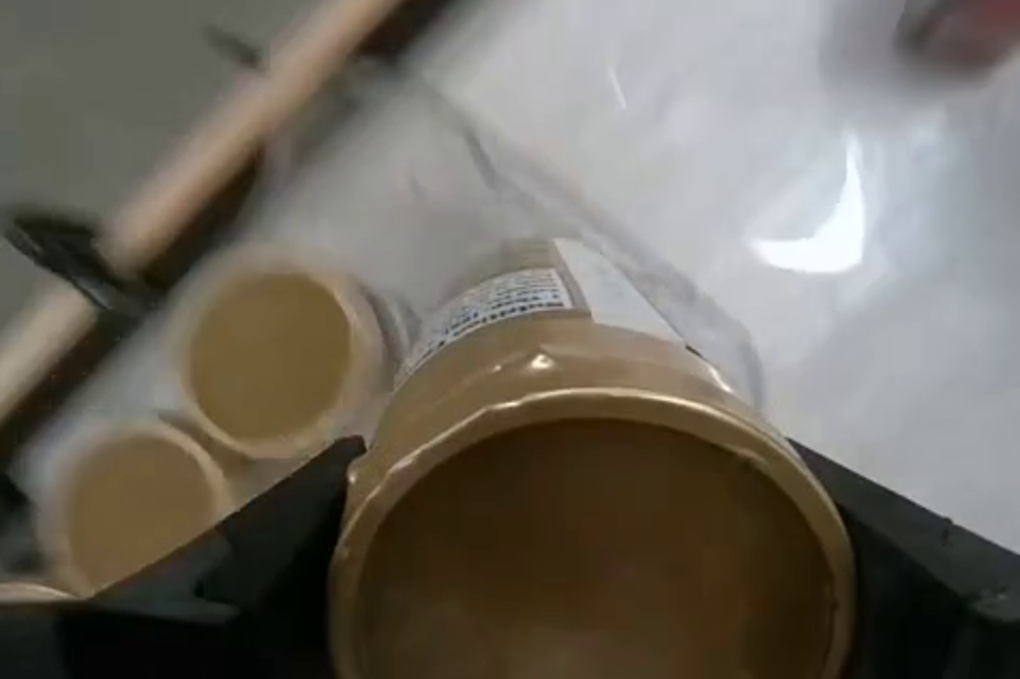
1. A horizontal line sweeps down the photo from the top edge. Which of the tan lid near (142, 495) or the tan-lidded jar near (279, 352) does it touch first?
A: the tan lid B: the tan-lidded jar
B
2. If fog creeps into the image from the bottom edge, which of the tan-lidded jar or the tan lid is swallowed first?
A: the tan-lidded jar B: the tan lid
B
